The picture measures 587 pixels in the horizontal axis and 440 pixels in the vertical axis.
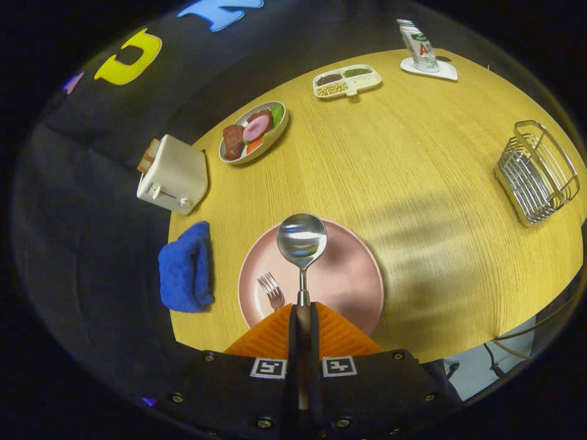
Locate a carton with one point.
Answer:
(417,45)

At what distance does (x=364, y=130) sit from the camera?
0.254 meters

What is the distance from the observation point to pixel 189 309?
0.260m

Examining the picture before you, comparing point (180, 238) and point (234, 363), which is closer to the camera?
point (234, 363)

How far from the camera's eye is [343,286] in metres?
0.188

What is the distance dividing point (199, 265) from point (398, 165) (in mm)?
320

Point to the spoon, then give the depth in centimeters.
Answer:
(302, 244), 14.1 centimeters

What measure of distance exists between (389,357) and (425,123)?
313mm

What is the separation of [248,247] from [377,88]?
0.401m

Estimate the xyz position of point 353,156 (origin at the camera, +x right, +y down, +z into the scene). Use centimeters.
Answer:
(7.9, -9.9, 24.7)

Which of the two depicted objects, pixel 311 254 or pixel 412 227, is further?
pixel 412 227

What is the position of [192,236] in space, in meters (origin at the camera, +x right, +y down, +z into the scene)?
(-0.164, 0.029, 0.294)

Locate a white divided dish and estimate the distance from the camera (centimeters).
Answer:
(348,80), 30.1 centimeters

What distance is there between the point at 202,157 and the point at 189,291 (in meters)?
0.364

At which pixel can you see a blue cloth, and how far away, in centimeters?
(186, 269), 25.8 centimeters

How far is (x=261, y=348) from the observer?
0.266 ft

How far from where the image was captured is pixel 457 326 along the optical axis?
112 millimetres

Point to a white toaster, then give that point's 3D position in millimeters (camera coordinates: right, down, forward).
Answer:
(172, 176), at (-230, -97, 324)

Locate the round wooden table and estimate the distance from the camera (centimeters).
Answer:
(398, 164), 21.1 centimeters

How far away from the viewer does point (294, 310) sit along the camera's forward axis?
12.5 cm

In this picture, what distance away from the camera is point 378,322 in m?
0.157

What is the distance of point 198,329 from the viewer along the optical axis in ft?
0.920

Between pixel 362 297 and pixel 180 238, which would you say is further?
pixel 180 238
